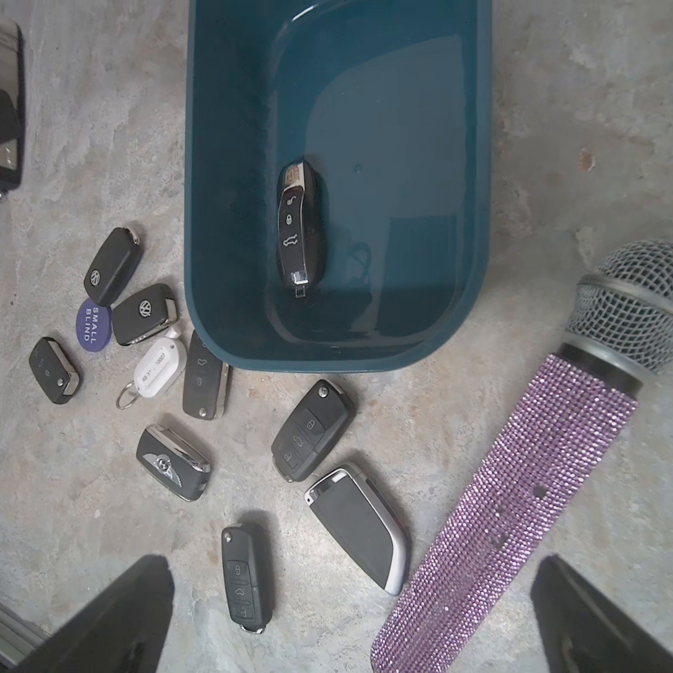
Input: Distance from the end of the fingers to the silver-trimmed fob at pixel (300, 229), please. Round it.
Output: ~20 cm
Input: On which side, left or right, of the fingers is the purple rhinestone microphone at pixel (524, 466)?
Output: right
